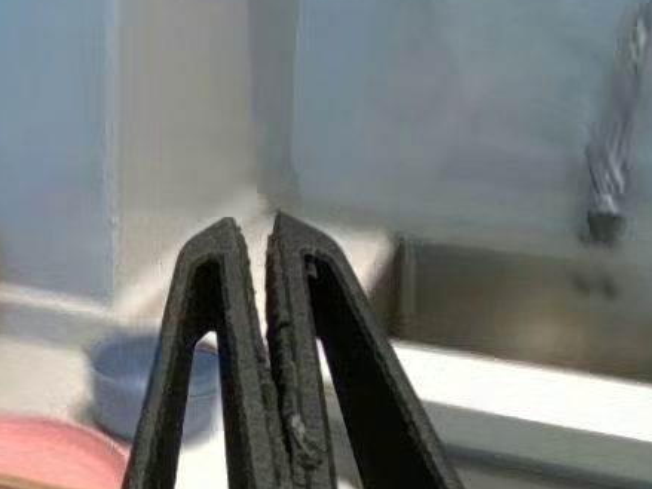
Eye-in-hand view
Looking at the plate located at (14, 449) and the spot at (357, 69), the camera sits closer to the plate located at (14, 449).
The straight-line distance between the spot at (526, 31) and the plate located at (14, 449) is 0.9 m.
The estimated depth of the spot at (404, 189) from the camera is 1.5 m.
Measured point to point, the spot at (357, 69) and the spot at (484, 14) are 0.2 m apart.
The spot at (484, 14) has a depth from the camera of 1.3 m.
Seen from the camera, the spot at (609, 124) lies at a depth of 1.4 m.
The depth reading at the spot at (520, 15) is 1.3 m.
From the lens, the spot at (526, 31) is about 1.3 m away.
